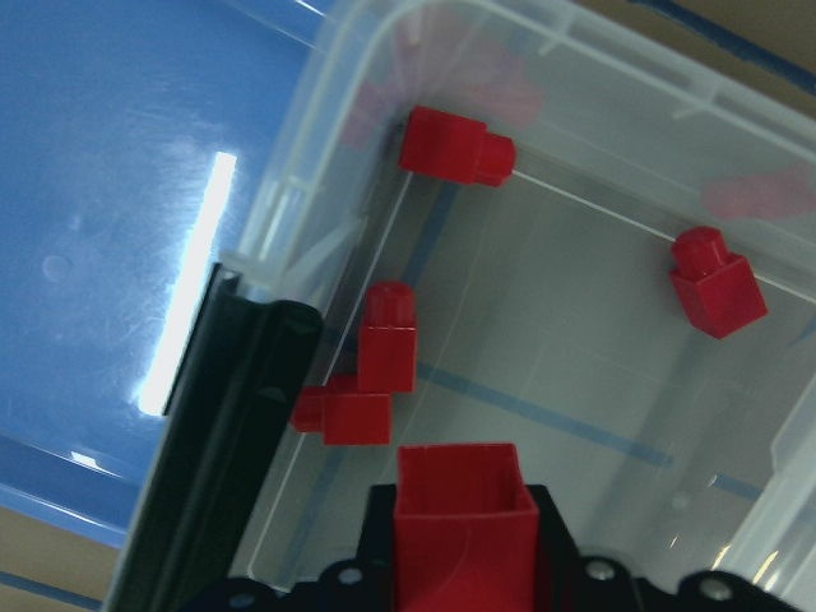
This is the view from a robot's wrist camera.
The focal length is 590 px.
Question: What is the real-world size of the red block at 712,279 at its longest, in cm? Answer in a sentence.
Answer: I'd say 5.6 cm.

